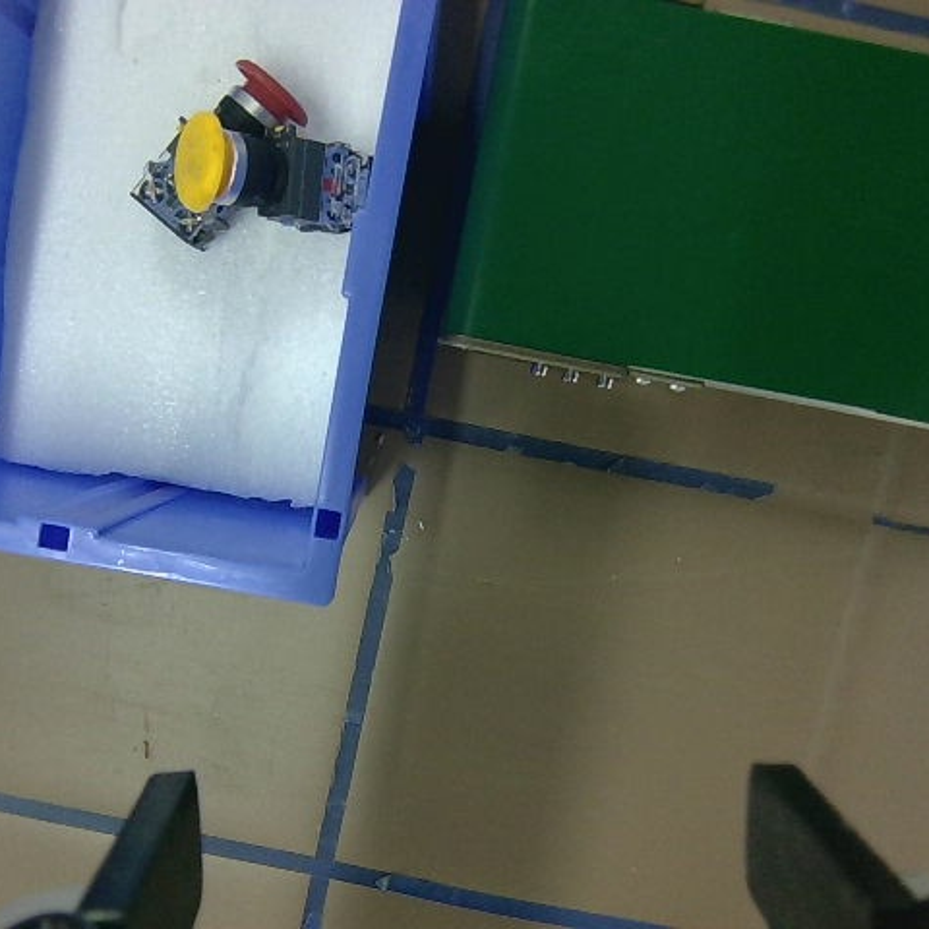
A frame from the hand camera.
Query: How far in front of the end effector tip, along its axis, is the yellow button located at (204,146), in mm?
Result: 207 millimeters
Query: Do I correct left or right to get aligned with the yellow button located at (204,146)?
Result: left
